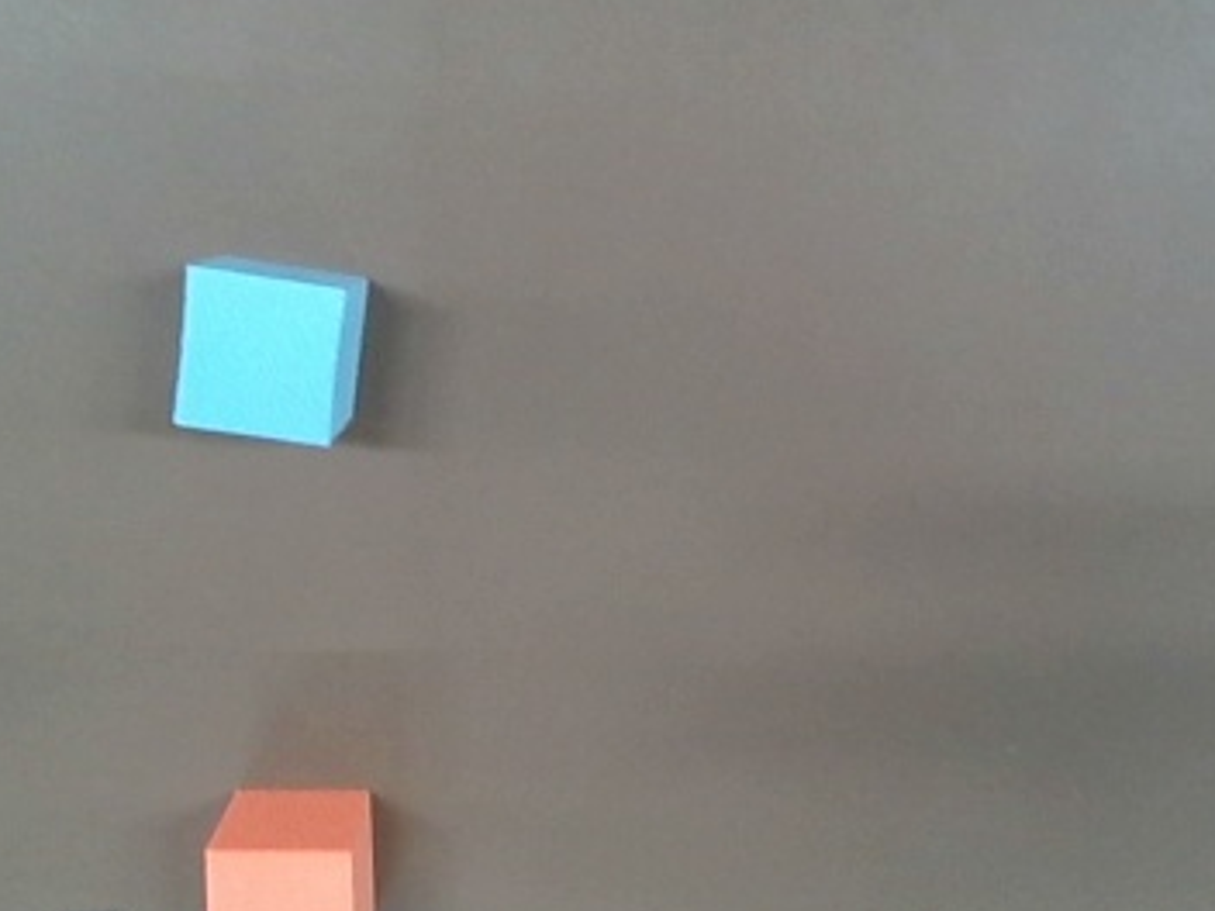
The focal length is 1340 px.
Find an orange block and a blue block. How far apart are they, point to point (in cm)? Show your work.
Orange block: pixel (288, 860), depth ≈ 54.6 cm
Blue block: pixel (274, 332), depth ≈ 50.0 cm
Difference across the image ≈ 21.2 cm
Depth difference = 54.6 − 50.0 = 4.6 cm
Total distance = √(difference across the image² + depth difference²) = √(21.2² + 4.6²) = 21.7 cm
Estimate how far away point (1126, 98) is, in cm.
55.4
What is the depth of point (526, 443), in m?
0.570
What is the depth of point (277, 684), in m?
0.587
